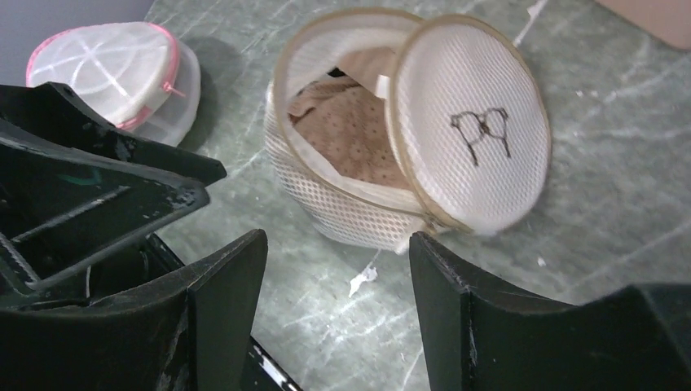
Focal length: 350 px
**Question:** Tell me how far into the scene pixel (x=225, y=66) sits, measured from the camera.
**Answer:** Around 0.450 metres.

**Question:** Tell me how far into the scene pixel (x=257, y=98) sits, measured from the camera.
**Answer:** Around 0.421 metres.

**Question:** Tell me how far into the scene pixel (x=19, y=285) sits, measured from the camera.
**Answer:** Around 0.152 metres.

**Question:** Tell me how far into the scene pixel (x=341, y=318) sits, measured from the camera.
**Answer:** Around 0.335 metres.

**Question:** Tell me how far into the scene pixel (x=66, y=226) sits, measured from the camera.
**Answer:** Around 0.165 metres.

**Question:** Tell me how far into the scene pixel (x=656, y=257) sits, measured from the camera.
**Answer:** Around 0.257 metres.

